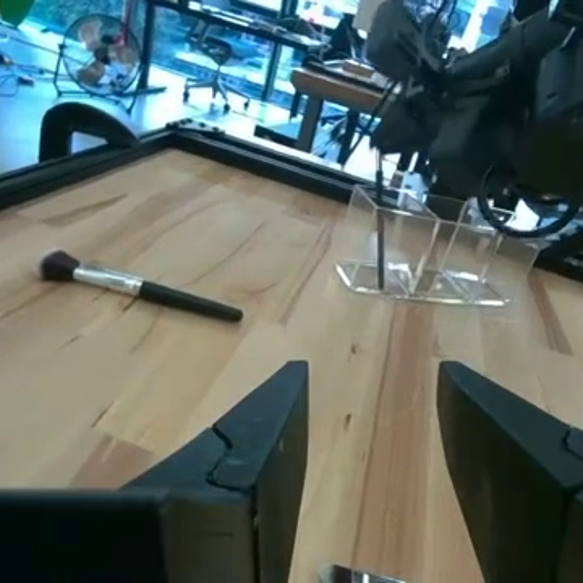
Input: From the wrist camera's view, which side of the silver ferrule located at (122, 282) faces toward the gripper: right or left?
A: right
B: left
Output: A
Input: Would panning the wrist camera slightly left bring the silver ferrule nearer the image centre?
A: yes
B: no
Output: A
